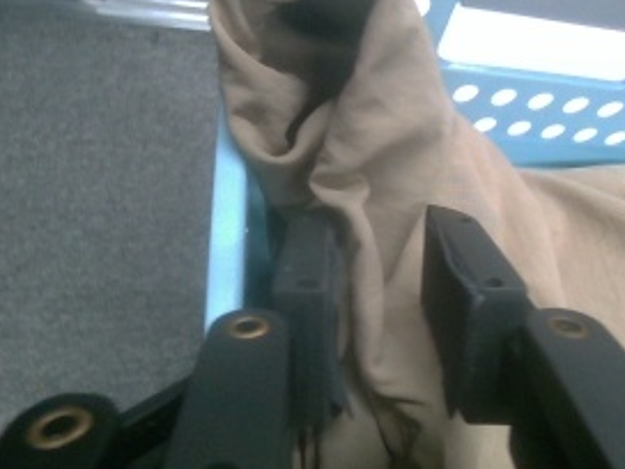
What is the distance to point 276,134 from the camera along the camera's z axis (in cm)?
10.1

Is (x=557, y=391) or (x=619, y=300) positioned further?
(x=619, y=300)

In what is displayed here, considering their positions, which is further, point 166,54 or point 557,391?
point 166,54

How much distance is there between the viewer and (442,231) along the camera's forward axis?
0.290 feet

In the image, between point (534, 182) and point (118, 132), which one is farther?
point (118, 132)

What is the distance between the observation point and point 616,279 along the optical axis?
0.163m

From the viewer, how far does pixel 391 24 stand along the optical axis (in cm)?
8.7

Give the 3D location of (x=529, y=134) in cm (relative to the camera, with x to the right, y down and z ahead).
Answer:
(8.7, -4.0, 19.5)

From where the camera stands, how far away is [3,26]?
3.245 feet

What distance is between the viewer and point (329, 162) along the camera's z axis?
9.4 centimetres

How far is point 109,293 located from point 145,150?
27.4cm

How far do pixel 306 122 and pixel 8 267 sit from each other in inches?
33.82

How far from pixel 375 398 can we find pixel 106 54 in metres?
1.081

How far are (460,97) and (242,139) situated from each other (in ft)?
0.358

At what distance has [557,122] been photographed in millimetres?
191

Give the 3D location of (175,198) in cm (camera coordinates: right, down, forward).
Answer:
(-24.4, -6.4, 90.0)

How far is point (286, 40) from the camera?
99mm
